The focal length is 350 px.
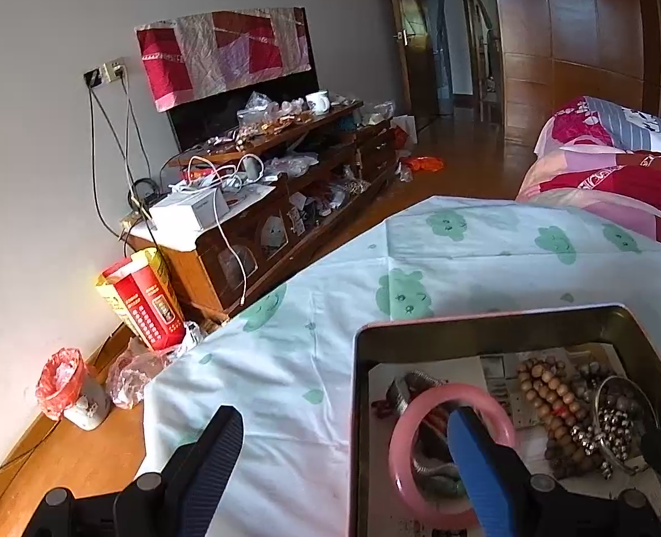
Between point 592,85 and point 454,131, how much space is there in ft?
4.884

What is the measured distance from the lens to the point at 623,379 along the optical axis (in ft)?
0.495

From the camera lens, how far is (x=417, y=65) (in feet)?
9.208

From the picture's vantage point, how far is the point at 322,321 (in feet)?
0.889

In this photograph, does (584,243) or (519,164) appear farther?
(519,164)

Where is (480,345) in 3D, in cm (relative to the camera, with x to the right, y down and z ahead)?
(10.1, 4.9, 21.5)

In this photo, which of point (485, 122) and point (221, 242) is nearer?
point (221, 242)

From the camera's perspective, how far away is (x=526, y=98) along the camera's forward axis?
2.273 metres

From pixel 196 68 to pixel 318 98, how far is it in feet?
1.689

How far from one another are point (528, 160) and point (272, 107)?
2046 millimetres

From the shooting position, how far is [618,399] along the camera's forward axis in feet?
0.451

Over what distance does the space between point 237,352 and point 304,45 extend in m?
1.750

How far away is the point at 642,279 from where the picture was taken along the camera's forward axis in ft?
0.800

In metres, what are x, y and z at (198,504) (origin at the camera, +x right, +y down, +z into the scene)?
(-0.034, 0.057, 0.067)

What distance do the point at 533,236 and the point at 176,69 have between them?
122.7 cm

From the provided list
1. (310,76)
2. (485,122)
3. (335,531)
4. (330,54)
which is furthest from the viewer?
(485,122)

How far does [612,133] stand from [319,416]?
4.156 feet

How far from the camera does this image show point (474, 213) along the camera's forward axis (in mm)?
371

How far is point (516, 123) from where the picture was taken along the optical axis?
246.2cm

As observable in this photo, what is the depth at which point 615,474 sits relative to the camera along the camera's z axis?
12.4 cm

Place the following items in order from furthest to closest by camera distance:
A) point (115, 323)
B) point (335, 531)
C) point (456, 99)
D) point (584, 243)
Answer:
point (456, 99) → point (115, 323) → point (584, 243) → point (335, 531)

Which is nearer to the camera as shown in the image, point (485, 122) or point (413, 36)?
point (413, 36)

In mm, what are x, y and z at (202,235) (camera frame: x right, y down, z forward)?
(-365, -102, 952)
